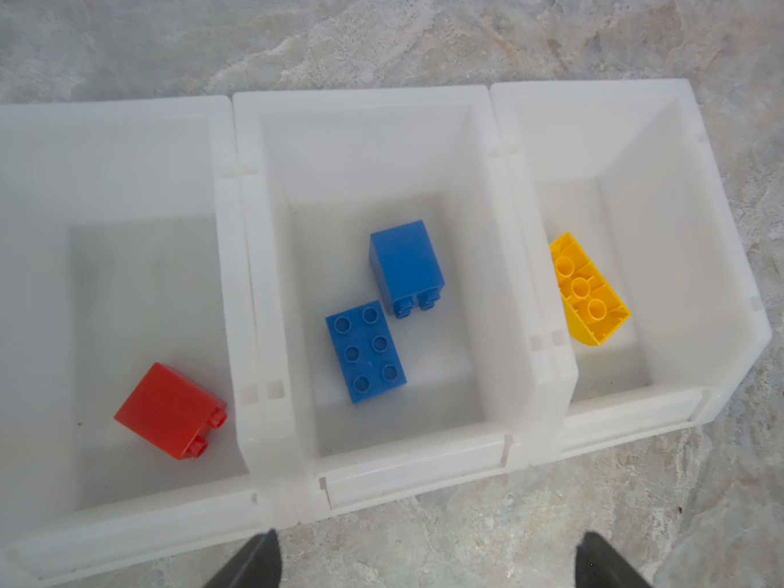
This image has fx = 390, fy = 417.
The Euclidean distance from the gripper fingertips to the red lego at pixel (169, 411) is 167 millimeters.
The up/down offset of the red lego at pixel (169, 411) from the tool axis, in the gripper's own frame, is 34 millimeters down.
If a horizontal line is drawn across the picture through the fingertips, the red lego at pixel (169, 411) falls above it.
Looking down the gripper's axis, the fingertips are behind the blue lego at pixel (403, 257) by 150 millimeters.
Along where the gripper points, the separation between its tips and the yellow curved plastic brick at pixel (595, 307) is 166 millimeters.
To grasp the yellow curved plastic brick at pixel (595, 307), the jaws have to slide right.
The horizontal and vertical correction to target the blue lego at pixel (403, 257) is 11 millimeters left and 26 millimeters up.
